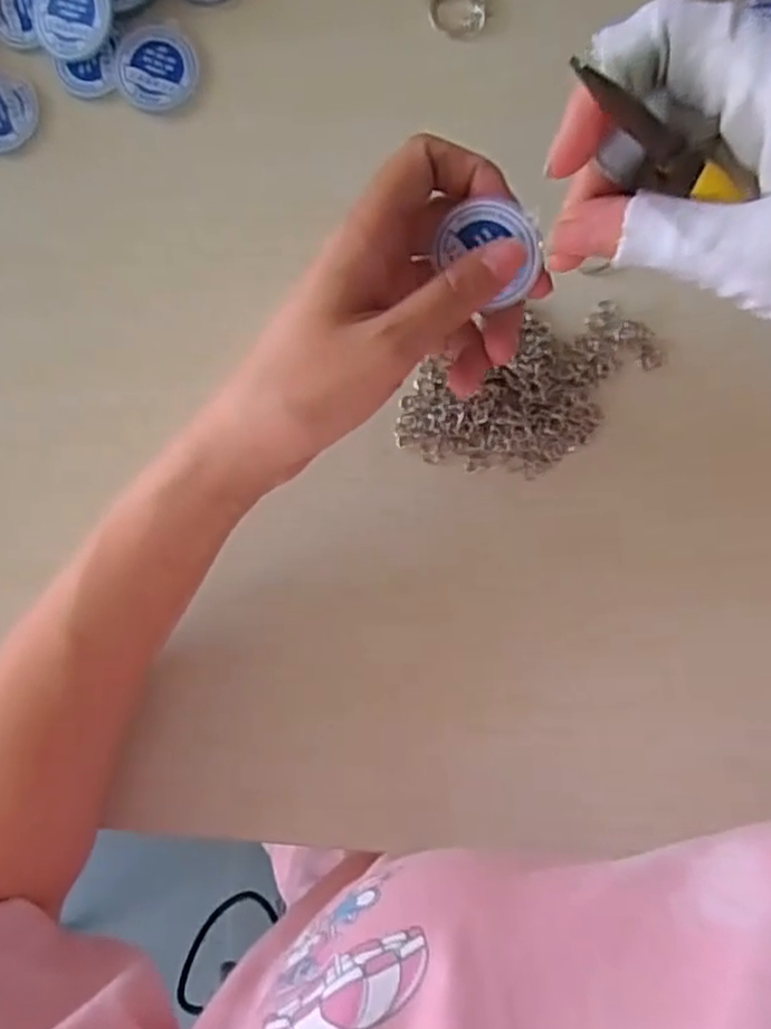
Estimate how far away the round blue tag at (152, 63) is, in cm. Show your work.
Edge pixels: (157, 24), (157, 114)
Actual size ≈ 4.0 cm
Apparent size = 114 - 24 = 90 px
Focal length ≈ 740 px
Depth = focal length × actual size / apparent size = 740 × 4.0 / 90 = 32.9 cm
